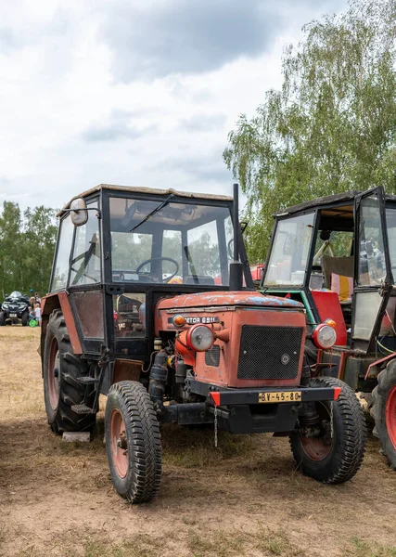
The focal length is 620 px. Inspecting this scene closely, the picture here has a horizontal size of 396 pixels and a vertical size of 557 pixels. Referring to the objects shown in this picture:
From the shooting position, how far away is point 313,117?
21.8 meters

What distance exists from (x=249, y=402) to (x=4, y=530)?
5.47ft

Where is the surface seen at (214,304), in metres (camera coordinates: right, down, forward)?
(0.12, 0.18, 4.45)

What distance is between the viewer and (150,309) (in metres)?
5.32

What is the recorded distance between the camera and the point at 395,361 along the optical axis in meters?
5.25

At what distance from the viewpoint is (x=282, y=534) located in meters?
3.65

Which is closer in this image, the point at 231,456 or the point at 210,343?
the point at 210,343

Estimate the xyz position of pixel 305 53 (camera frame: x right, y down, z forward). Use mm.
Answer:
(4015, -8393, 23141)

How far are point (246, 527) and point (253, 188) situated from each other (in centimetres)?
2024

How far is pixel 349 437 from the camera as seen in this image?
4.43m

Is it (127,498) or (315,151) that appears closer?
(127,498)

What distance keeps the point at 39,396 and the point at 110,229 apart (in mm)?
3753

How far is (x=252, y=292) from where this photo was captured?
476 centimetres

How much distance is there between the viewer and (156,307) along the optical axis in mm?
5309

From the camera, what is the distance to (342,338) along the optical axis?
6285mm

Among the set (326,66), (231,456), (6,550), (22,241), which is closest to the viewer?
(6,550)

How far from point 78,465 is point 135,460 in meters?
1.18

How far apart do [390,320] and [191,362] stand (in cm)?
209

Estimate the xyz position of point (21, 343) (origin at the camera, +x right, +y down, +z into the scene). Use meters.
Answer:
(-4.60, 1.68, 16.19)

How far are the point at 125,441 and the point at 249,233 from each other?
56.5ft

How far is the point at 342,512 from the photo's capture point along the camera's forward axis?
161 inches

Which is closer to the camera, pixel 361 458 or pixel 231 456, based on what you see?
pixel 361 458

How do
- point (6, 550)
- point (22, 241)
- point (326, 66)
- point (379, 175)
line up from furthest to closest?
point (22, 241) > point (326, 66) > point (379, 175) > point (6, 550)
